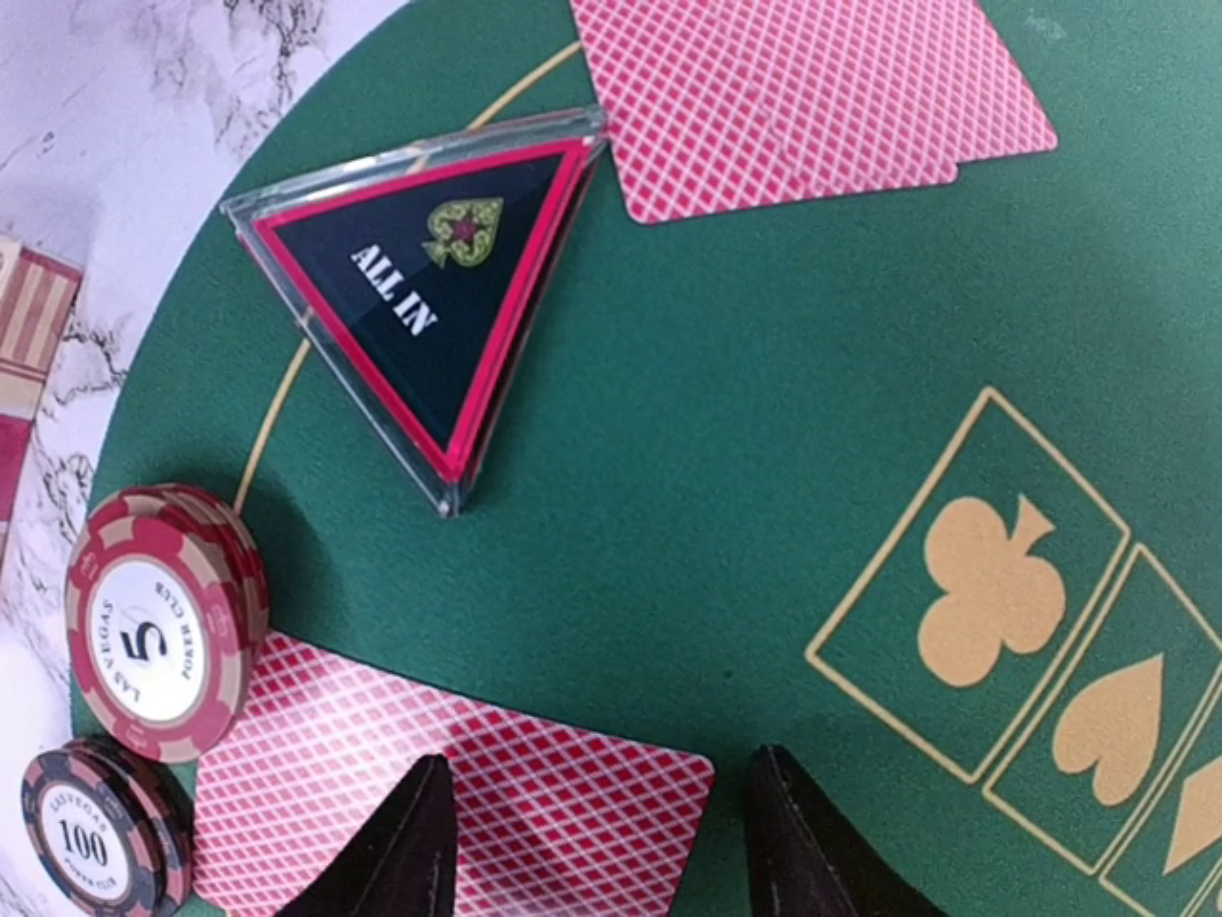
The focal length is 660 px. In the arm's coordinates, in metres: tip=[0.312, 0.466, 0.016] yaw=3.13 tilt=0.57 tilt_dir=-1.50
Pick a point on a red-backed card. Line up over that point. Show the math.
Red-backed card: pixel (579, 820)
Spot straight below the gripper: (603, 783)
Offset right in the image ≈ -0.004 m
Offset up in the image ≈ -0.007 m
Image right, in the arm's axes = (cos(yaw), sin(yaw)) = (cos(3.13), sin(3.13)) = (-1.000, 0.012)
Image up, in the arm's axes = (-sin(yaw), cos(yaw)) = (-0.012, -1.000)
Move = offset right * image right + offset up * image up = -0.004 * (-1.000, 0.012) + (-0.007) * (-0.012, -1.000) = (0.004, 0.007) m
Target = tip + move = (0.312, 0.466) + (0.004, 0.007) = (0.316, 0.473) m
Length of the move = sqrt(0.004^2 + 0.007^2) = 0.008 m
Lined up before moving (within 0.02 m)? 0.008 < 0.02, so yes
